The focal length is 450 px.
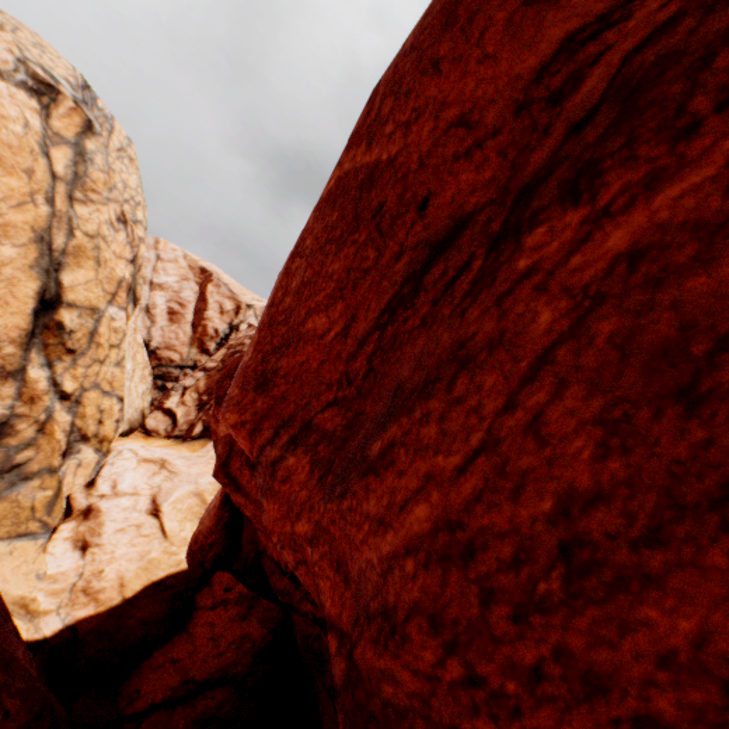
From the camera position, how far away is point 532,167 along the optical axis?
8.10 ft

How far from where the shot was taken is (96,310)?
783 inches

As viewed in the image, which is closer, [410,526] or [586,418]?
[586,418]

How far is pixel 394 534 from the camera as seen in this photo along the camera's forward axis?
2.14 m

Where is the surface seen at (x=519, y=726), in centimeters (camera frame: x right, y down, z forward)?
(55, 129, 153)

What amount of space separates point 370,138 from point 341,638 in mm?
3345

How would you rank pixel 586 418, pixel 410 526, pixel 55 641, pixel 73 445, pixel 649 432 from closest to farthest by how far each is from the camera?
pixel 649 432, pixel 586 418, pixel 410 526, pixel 55 641, pixel 73 445

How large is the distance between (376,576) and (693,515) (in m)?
1.43

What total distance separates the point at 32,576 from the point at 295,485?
19120mm

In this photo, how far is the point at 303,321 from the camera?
12.4ft

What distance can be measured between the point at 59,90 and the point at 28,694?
20.6 m

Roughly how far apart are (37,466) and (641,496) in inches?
855

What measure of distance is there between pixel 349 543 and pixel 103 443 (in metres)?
22.0

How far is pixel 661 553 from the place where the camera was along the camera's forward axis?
1.38 m

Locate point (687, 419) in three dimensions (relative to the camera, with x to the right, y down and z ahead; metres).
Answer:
(1.09, 0.19, 1.46)

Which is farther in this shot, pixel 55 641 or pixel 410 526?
pixel 55 641

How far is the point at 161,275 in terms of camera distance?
40.5 m

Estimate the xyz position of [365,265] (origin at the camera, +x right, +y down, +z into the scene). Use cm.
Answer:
(1, -70, 324)

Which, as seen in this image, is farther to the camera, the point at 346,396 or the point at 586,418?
the point at 346,396

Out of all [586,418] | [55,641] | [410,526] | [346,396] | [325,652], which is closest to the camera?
[586,418]

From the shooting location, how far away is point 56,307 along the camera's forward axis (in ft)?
59.4

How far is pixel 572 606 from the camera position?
1522 mm

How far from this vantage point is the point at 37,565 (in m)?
17.1
